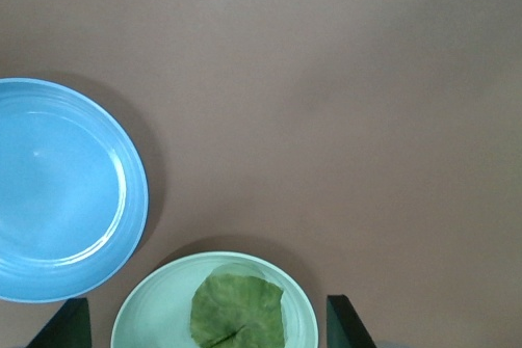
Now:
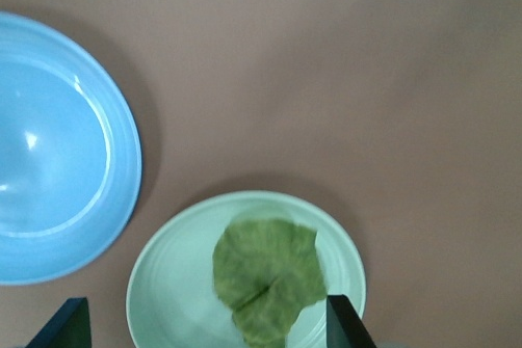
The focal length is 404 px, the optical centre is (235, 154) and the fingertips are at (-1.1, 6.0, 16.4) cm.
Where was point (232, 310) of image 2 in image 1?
out of view
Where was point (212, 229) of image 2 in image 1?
[195, 276]
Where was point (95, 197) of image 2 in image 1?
[101, 237]
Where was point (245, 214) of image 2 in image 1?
[226, 268]
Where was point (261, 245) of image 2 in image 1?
[235, 297]
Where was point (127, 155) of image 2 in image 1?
[135, 206]
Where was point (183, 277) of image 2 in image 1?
[164, 315]
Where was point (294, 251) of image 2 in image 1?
[262, 306]
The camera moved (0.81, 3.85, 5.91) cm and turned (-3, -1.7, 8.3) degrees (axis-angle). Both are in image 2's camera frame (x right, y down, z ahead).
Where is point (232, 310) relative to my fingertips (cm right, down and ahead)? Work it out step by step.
Same point in image 1: out of view, so can't triangulate
Depth by eye ≈ 34.7 cm
Right of the camera = (x − centre x) × depth ÷ focal length = (232 − 235) × 34.7 ÷ 404 = -0.3 cm
Down from the camera = (y − centre y) × depth ÷ focal length = (310 − 154) × 34.7 ÷ 404 = 13.4 cm
From the fingertips = (right, down, depth) − fingertips = (-0.3, 13.4, 34.7) − (-1.1, 6.0, 16.4) = (0.8, 7.4, 18.3) cm
Between the fingers? no
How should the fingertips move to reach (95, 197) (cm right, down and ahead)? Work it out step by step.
Same point in image 1: (101, 237)
Lens distortion: small
Corrected for the turn = (101, 237) rotated by (3, 1.7, -8.3) degrees = (127, 232)
Shift in y = 232 − 197 = 35 px
Pixels from centre = 232 − 154 = 78 px
Depth = (focal length × move down − pixels from centre × move ahead) ÷ shift = (404 × 3.85 − 78 × 5.91) ÷ 35 = (1555.4 − 460.98) ÷ 35 = 1094.42 ÷ 35 = 31.3 cm
Right of the camera = (x − centre x) × depth ÷ focal length = (95 − 235) × 31.3 ÷ 404 = -10.8 cm
Down from the camera = (y − centre y) × depth ÷ focal length = (197 − 154) × 31.3 ÷ 404 = 3.3 cm
From the fingertips = (right, down, depth) − fingertips = (-10.8, 3.3, 31.3) − (-1.1, 6.0, 16.4) = (-9.7, -2.7, 14.9) cm
Between the fingers? no
